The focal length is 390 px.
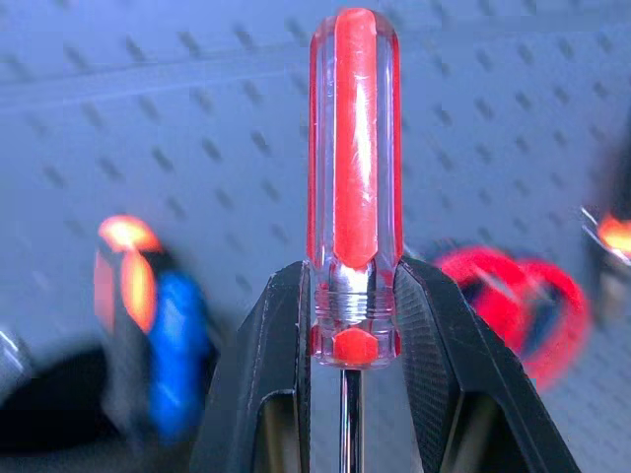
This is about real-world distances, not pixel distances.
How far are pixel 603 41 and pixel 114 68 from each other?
0.260 m

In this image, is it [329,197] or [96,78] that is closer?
[329,197]

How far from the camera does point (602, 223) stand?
245mm

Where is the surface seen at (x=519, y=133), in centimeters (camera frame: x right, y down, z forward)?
(11.7, -6.1, 22.1)

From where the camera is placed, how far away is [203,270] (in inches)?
8.65

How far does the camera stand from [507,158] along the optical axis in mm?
224

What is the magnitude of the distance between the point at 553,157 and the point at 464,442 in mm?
219

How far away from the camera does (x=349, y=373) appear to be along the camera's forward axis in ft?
0.337

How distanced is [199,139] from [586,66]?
218 mm

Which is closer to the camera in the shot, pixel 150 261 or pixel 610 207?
pixel 150 261

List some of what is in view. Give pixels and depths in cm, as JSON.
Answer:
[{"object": "screwdriver", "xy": [355, 177], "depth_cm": 9.6}]

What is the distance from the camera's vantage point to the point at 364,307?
0.315 feet

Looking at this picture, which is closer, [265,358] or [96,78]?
[265,358]

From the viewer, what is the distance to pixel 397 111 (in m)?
0.104

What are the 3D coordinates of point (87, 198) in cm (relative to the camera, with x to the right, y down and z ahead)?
(-11.7, -2.2, 19.9)

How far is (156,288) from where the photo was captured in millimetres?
170

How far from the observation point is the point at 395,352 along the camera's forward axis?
3.88 inches
